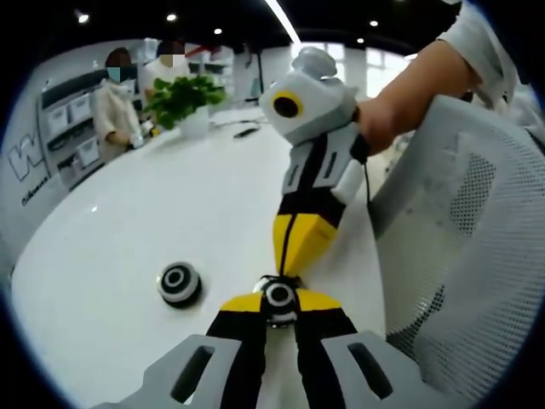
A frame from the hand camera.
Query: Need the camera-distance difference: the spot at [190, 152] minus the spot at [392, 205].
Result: 11.6 inches
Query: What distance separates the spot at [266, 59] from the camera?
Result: 147.8 inches
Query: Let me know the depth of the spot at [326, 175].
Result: 5.1 inches
